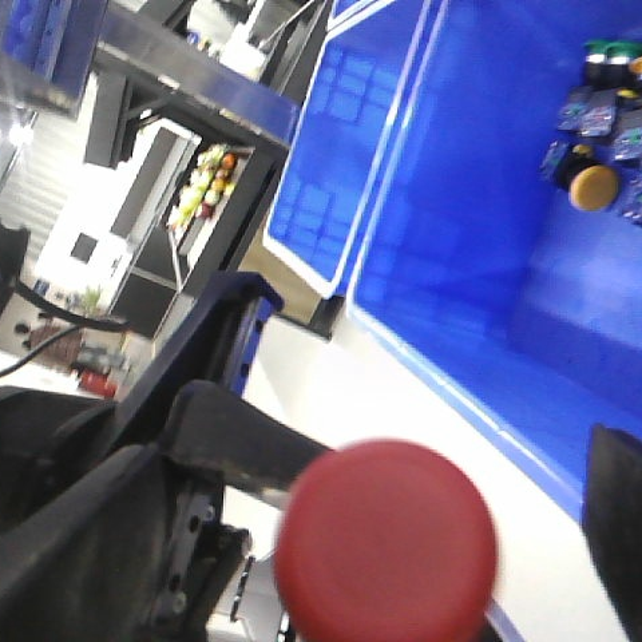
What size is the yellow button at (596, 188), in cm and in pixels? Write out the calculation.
True size ~ 3.8 cm
Edges: (570, 188), (618, 188)
Apparent size = 618 - 570 = 48 px
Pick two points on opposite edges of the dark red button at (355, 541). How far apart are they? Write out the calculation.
True size ~ 3.5 cm
Edges: (278, 541), (495, 541)
Apparent size = 495 - 278 = 217 px
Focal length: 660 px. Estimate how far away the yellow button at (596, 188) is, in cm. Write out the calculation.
Distance from the camera = focal length * true size / apparent size = 660 * 3.8 / 48 = 52.2 cm
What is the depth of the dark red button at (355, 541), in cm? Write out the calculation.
Distance from the camera = focal length * true size / apparent size = 660 * 3.5 / 217 = 10.6 cm
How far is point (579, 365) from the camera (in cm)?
52.4
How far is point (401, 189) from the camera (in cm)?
56.6
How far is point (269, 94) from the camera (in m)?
0.991
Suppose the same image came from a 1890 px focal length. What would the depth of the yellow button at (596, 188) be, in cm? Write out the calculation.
Distance from the camera = focal length * true size / apparent size = 1890 * 3.8 / 48 = 149.6 cm
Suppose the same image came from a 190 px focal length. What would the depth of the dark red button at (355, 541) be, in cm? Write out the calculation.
Distance from the camera = focal length * true size / apparent size = 190 * 3.5 / 217 = 3.1 cm
